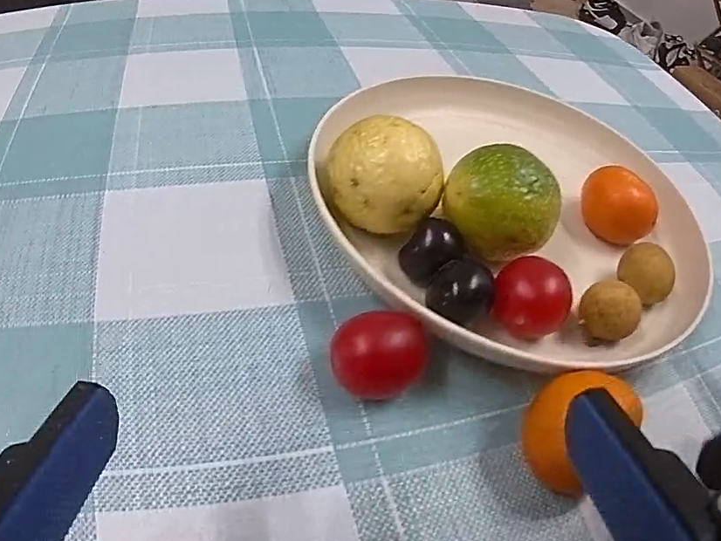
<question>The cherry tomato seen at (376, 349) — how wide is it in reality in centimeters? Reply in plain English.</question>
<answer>It measures about 3.0 cm.</answer>
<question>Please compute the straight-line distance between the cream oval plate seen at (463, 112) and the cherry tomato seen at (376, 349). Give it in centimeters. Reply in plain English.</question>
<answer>approx 18.6 cm</answer>
